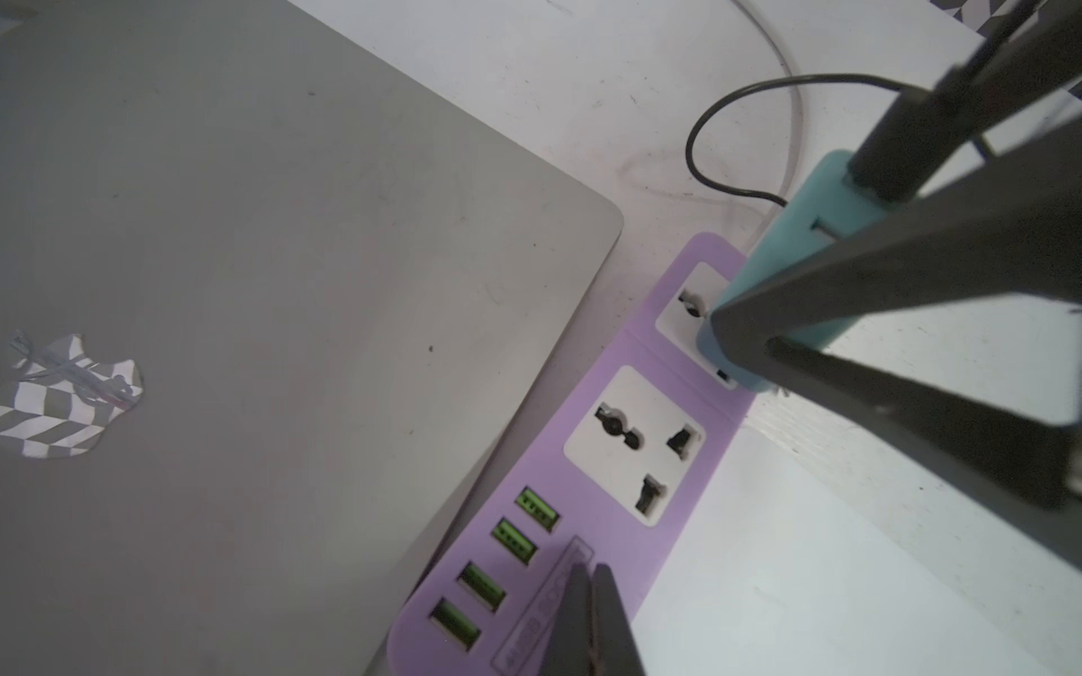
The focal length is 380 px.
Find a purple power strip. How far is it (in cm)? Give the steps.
Location: (599, 533)
Endpoints: (535, 438), (672, 545)
Apparent size = √((672 - 535)² + (545 - 438)²) = 174 px
Physical size ≈ 4.5 cm
Depth = focal length · physical size / apparent size = 380 · 4.5 / 174 = 9.8 cm
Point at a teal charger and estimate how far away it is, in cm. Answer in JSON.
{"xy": [832, 209], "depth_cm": 9.1}
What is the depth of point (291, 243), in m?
0.138
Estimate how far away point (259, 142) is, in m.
0.150
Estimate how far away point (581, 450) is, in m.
0.107
